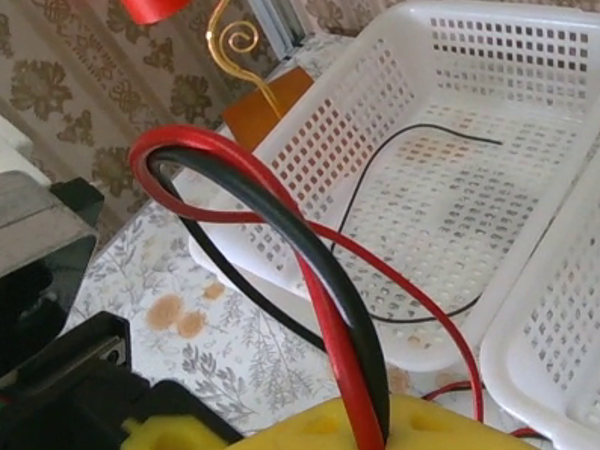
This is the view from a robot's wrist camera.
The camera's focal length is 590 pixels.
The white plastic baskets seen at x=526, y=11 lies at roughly 51 centimetres from the camera.
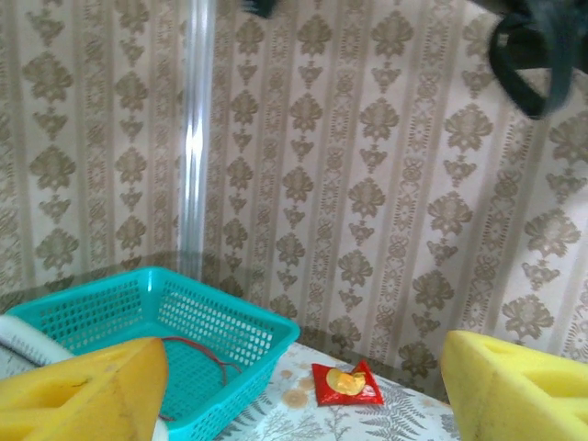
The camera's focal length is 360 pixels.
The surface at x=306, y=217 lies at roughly 70 centimetres from the camera.
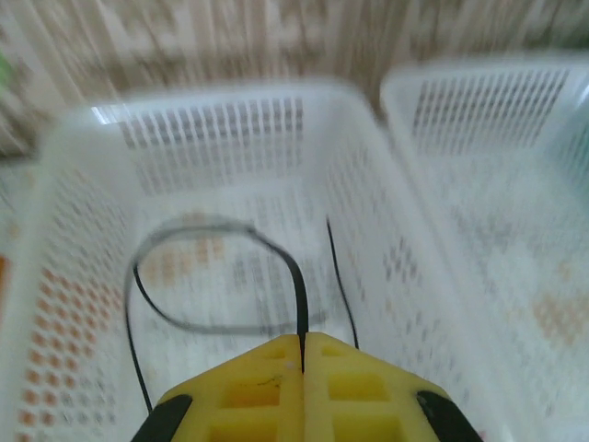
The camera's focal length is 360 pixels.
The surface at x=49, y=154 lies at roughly 26 centimetres from the camera.
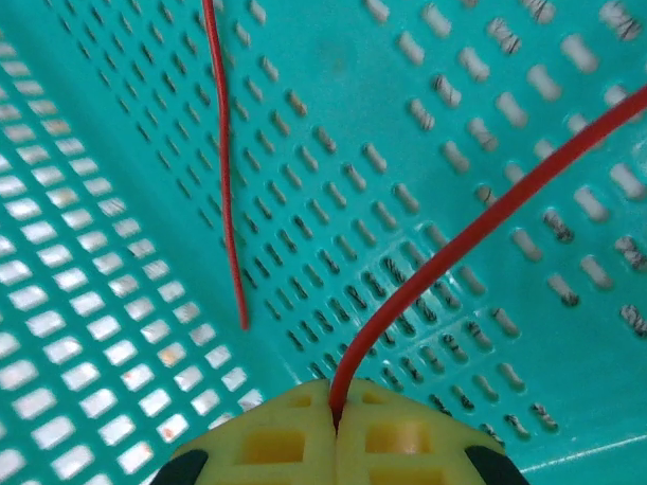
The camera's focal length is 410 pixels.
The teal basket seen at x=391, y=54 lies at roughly 11 centimetres from the camera.
